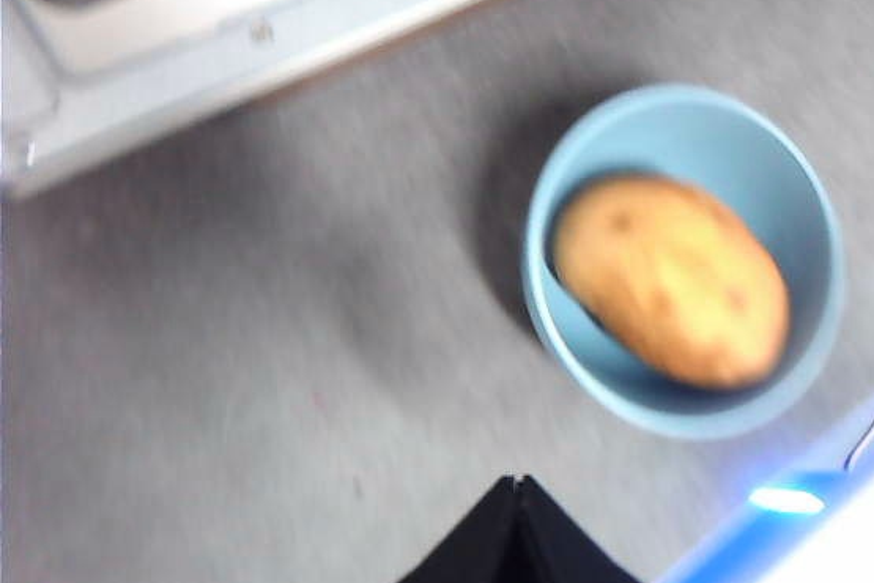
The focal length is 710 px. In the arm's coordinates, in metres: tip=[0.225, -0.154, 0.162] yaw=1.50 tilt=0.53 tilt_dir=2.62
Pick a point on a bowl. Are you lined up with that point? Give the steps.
Bowl: at (695, 134)
Spot straight below the gripper: (419, 478)
Gap right in the picture ≈ 0.097 m
Gap up in the picture ≈ 0.127 m
Picture right, in the arm's axes = (cos(yaw), sin(yaw)) = (cos(1.50), sin(1.50)) = (0.071, 0.997)
Picture up, in the arm's axes = (-sin(yaw), cos(yaw)) = (-0.997, 0.071)
Move = gap right · picture right + gap up · picture up = 0.097 · (0.071, 0.997) + 0.127 · (-0.997, 0.071) = (-0.120, 0.106) m
Goal = tip + move = (0.225, -0.154) + (-0.120, 0.106) = (0.105, -0.048) m
Distance to move = √((-0.120)² + 0.106²) = 0.160 m
Lined up (within 0.02 m)? 0.160 ≥ 0.02, so no
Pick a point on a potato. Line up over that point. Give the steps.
Potato: at (652, 252)
Spot straight below the gripper: (419, 478)
Gap right in the picture ≈ 0.075 m
Gap up in the picture ≈ 0.079 m
Picture right, in the arm's axes = (cos(yaw), sin(yaw)) = (cos(1.50), sin(1.50)) = (0.071, 0.997)
Picture up, in the arm's axes = (-sin(yaw), cos(yaw)) = (-0.997, 0.071)
Move = gap right · picture right + gap up · picture up = 0.075 · (0.071, 0.997) + 0.079 · (-0.997, 0.071) = (-0.073, 0.080) m
Goal = tip + move = (0.225, -0.154) + (-0.073, 0.080) = (0.152, -0.074) m
Distance to move = √((-0.073)² + 0.080²) = 0.108 m
Already lined up (within 0.02 m)? 0.108 ≥ 0.02, so no
